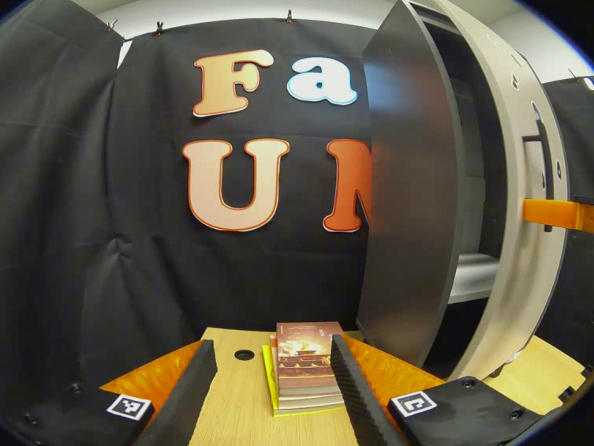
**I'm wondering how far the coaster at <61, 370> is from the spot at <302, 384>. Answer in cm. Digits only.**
Not found

